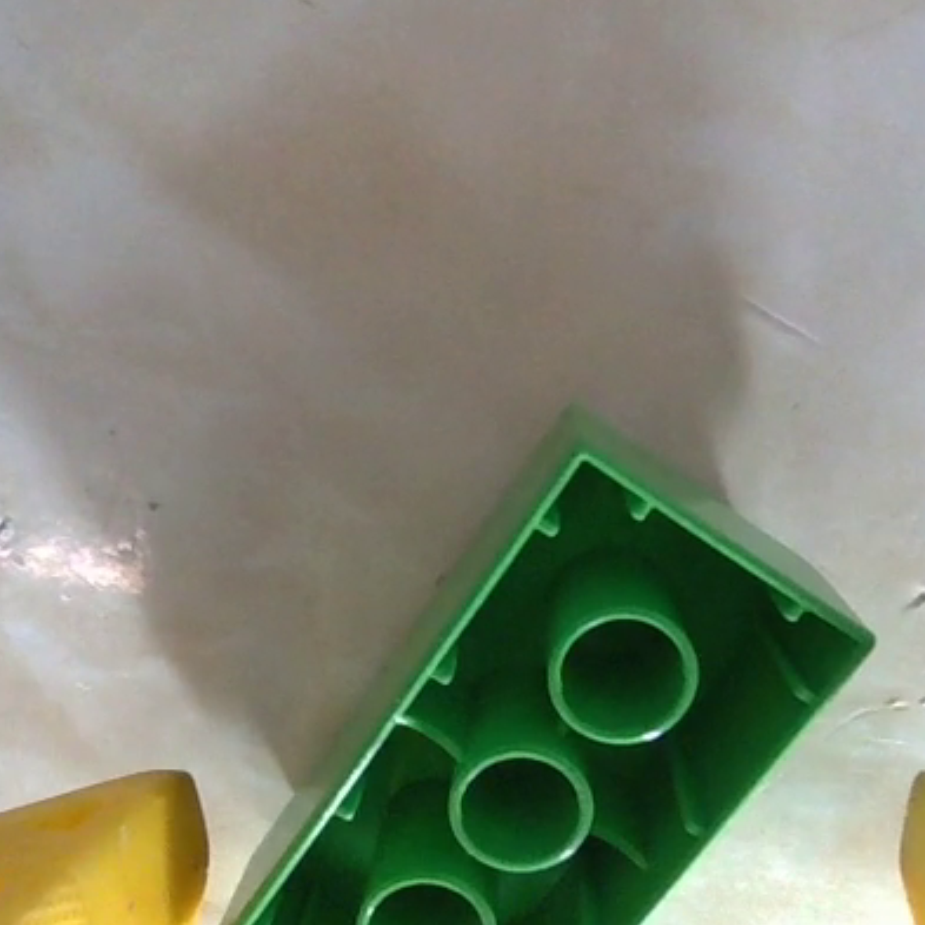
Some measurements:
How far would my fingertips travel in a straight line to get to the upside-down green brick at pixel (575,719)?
Roughly 1.8 centimetres.
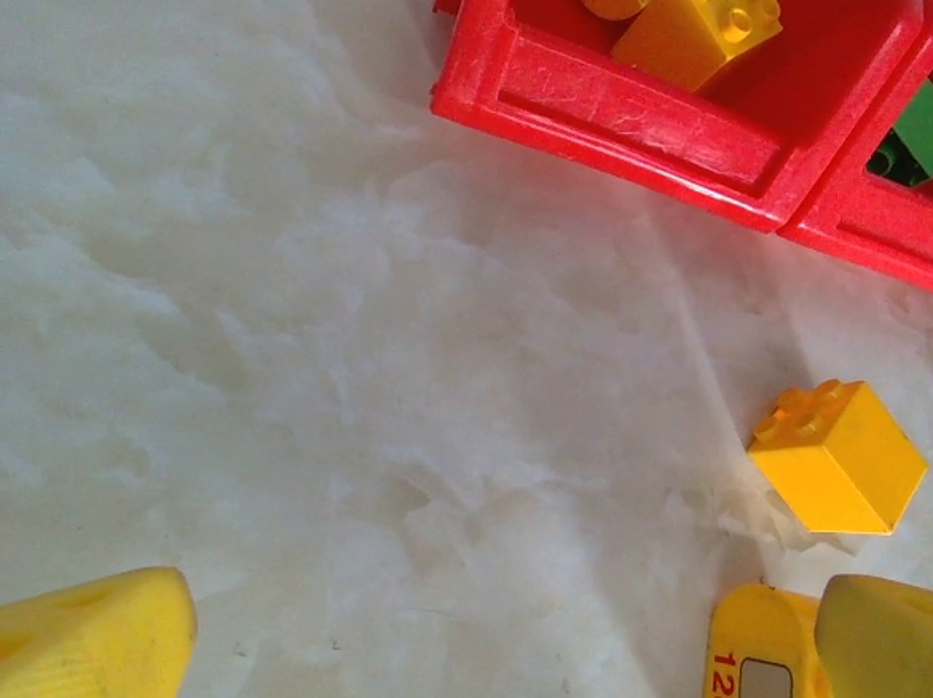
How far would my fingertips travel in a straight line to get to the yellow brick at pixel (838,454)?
Roughly 14.2 centimetres.
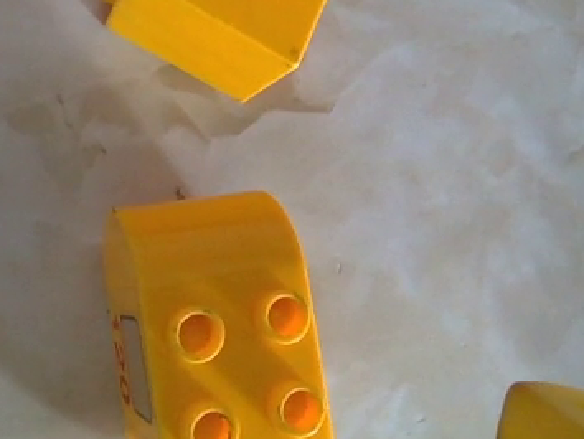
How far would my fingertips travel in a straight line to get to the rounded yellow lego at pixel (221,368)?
Roughly 1.6 centimetres.
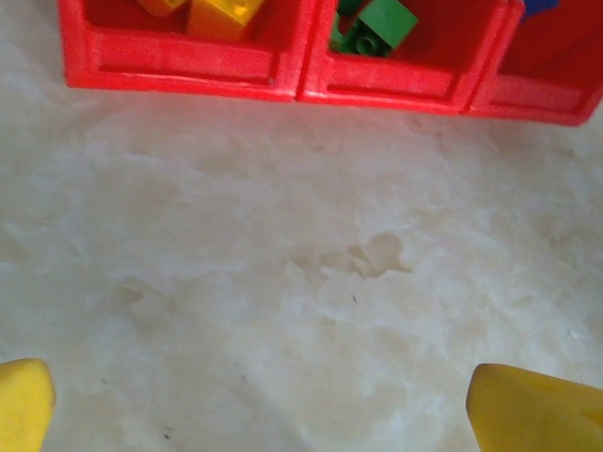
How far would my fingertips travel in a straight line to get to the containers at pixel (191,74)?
Roughly 17.0 centimetres.
